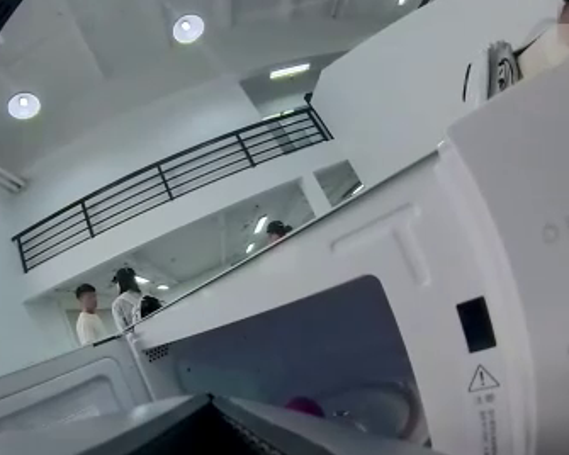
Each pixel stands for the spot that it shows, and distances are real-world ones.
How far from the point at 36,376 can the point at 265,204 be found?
444.5 cm

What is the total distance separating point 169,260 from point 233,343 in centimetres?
459.3

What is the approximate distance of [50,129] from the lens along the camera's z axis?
3.549 m

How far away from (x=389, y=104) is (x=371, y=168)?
105.9 cm

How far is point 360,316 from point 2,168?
561.1cm

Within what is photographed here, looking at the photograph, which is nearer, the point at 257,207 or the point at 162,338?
the point at 162,338

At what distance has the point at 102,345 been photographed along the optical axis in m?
0.218

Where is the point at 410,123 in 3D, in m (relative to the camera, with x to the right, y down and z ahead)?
(1.549, -1.281, 3.116)

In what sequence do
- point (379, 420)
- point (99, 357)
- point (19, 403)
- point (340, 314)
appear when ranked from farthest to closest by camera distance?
point (340, 314) → point (379, 420) → point (99, 357) → point (19, 403)

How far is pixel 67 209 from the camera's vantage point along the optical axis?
3.382 meters

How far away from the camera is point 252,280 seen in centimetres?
15.0

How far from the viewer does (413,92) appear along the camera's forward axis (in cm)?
288.4

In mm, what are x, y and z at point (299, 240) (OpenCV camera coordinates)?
(8, 6, 132)

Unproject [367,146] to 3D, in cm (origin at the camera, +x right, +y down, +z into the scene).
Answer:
(126.3, -121.5, 396.3)

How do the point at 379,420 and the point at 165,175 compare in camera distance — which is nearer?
the point at 379,420

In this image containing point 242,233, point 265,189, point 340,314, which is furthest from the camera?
point 242,233

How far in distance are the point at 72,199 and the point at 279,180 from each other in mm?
3528

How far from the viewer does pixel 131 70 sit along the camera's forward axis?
4.106 meters

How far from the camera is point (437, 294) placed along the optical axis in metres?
0.101

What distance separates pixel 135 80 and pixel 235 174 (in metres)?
2.764

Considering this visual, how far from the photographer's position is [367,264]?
0.381 ft

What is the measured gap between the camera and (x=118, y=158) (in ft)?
12.499

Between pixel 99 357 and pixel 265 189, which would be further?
pixel 265 189
